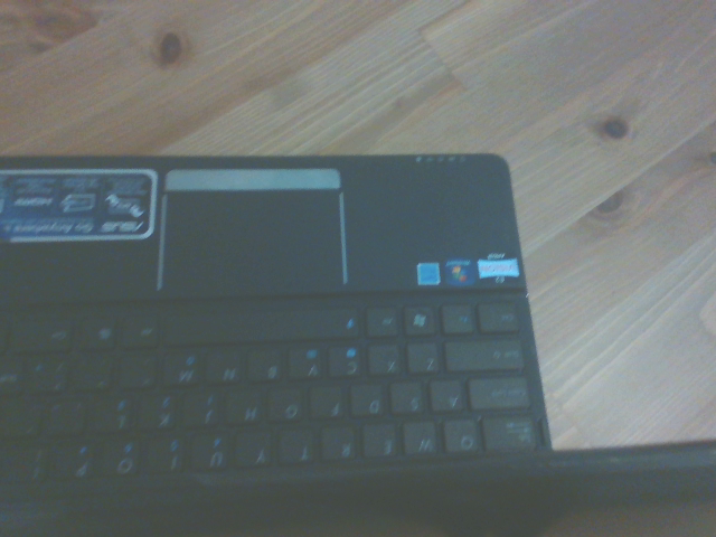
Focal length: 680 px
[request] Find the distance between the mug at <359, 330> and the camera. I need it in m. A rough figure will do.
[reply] I can't find the mug in this picture.
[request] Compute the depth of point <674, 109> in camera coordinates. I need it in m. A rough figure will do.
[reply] It's 0.39 m away.
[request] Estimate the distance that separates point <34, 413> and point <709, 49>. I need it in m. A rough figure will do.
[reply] 0.41 m
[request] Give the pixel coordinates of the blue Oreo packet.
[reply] I can't tell, because I don't see any blue Oreo packet.
